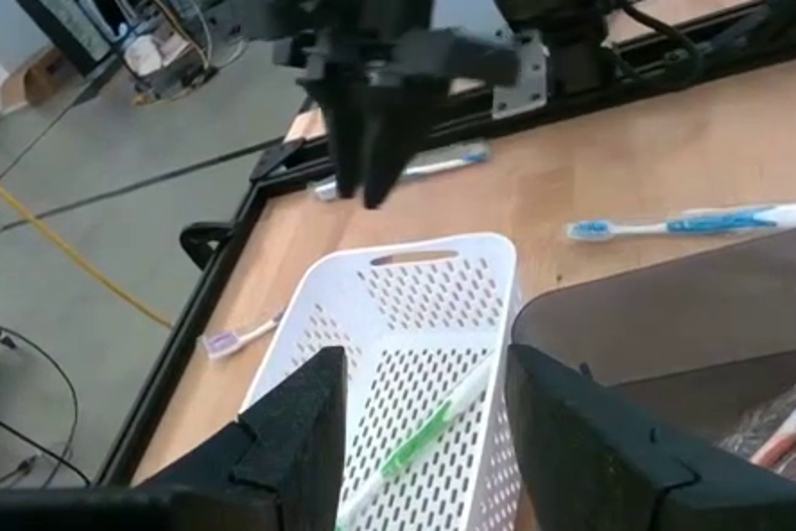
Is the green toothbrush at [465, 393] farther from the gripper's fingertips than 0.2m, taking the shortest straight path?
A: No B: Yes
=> B
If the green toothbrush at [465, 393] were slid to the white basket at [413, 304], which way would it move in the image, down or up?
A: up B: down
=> A
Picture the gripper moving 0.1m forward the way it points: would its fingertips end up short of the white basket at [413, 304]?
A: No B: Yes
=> B
